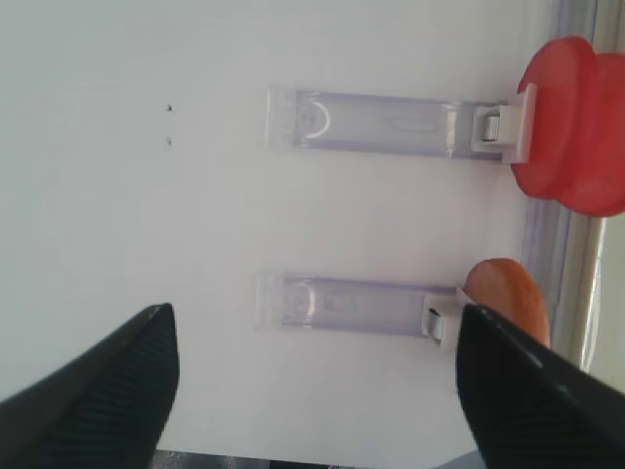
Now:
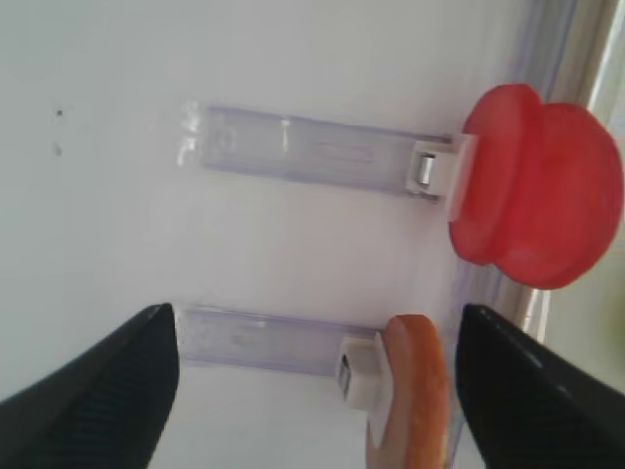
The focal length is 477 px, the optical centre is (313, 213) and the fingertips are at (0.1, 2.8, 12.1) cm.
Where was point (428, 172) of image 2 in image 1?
[492, 129]
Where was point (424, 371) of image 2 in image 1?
[518, 292]
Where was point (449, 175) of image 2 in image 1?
[516, 124]
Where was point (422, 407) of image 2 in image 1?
[522, 317]
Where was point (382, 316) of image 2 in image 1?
[460, 271]
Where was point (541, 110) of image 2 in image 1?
[594, 57]
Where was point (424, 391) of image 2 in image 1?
[522, 305]
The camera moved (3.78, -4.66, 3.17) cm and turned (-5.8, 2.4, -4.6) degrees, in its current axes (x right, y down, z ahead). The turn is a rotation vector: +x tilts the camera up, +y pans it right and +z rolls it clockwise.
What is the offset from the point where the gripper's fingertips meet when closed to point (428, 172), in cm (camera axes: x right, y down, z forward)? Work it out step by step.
Same point in image 1: (492, 129)
Lens distortion: small
Without the rotation = (492, 129) rotated by (5.8, -2.4, 4.6) degrees = (481, 94)
Parallax in y = 94 - 172 = -78 px
Pixels from centre = 94 - 213 = -119 px
Depth = (focal length * move down - pixels from centre * move ahead) / parallax = (477 * (-4.66) - (-119) * 3.17) / (-78) = (-2222.82 - (-377.23)) / (-78) = -1845.59 / (-78) = 23.7 cm
Right of the camera = (x - centre x) * depth / focal length = (428 - 313) * 23.7 / 477 = 5.7 cm
Down from the camera = (y - centre y) * depth / focal length = (172 - 213) * 23.7 / 477 = -2.0 cm
From the fingertips = (right, down, depth) - fingertips = (5.7, -2.0, 23.7) - (0.1, 2.8, 12.1) = (5.6, -4.8, 11.6) cm
Is that point where the fingertips would close? no
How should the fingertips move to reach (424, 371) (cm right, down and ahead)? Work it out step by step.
Same point in image 1: (518, 292)
Lens distortion: small
Without the rotation = (518, 292) rotated by (5.8, -2.4, 4.6) degrees = (487, 257)
Parallax in y = 257 - 371 = -114 px
Pixels from centre = 257 - 213 = 44 px
Depth = (focal length * move down - pixels from centre * move ahead) / parallax = (477 * (-4.66) - 44 * 3.17) / (-114) = (-2222.82 - 139.48) / (-114) = -2362.3 / (-114) = 20.7 cm
Right of the camera = (x - centre x) * depth / focal length = (424 - 313) * 20.7 / 477 = 4.8 cm
Down from the camera = (y - centre y) * depth / focal length = (371 - 213) * 20.7 / 477 = 6.9 cm
From the fingertips = (right, down, depth) - fingertips = (4.8, 6.9, 20.7) - (0.1, 2.8, 12.1) = (4.7, 4.1, 8.6) cm
Is that point where the fingertips would close? no
